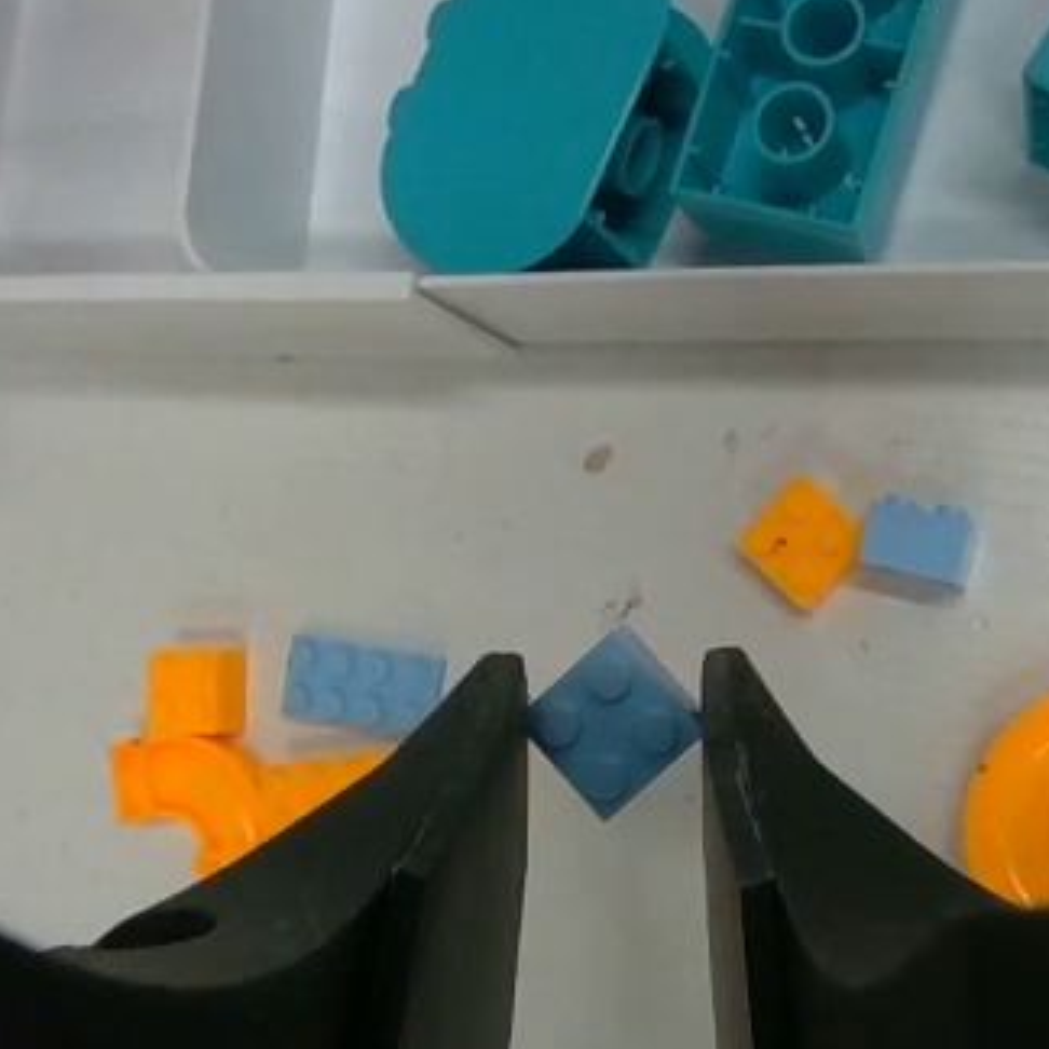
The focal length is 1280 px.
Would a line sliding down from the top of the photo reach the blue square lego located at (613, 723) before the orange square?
no
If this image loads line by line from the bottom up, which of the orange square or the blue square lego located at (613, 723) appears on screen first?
the blue square lego
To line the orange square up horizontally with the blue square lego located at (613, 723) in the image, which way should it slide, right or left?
left
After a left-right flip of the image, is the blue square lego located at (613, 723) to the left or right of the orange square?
right
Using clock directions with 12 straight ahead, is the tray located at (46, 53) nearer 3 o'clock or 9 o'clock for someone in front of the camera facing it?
3 o'clock
